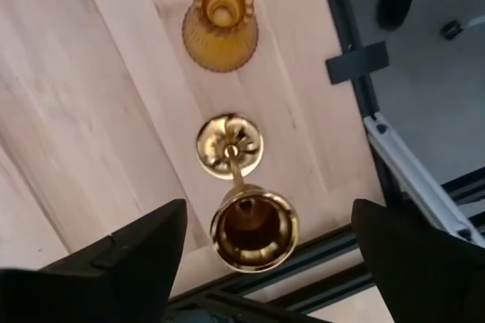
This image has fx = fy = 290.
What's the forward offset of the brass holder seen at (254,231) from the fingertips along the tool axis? 6 millimetres
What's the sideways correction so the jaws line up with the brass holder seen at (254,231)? 6 millimetres to the left
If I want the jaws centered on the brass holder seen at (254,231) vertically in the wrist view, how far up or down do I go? 11 millimetres down
